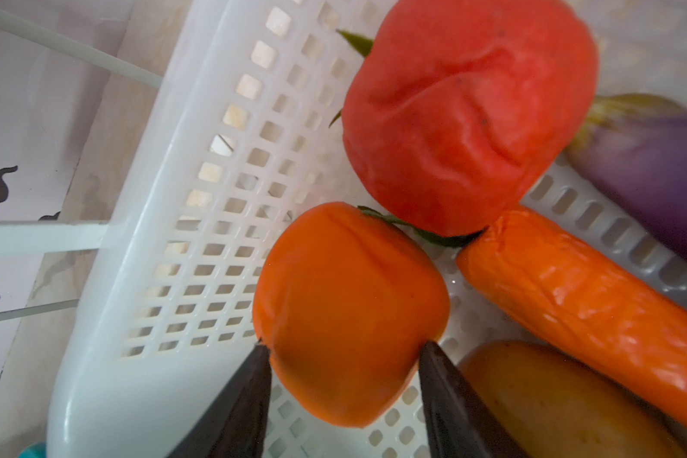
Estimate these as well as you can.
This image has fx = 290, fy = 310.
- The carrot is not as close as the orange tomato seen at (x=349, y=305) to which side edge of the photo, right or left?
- Left
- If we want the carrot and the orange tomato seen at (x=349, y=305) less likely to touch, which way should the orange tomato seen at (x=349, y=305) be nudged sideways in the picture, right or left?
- Left
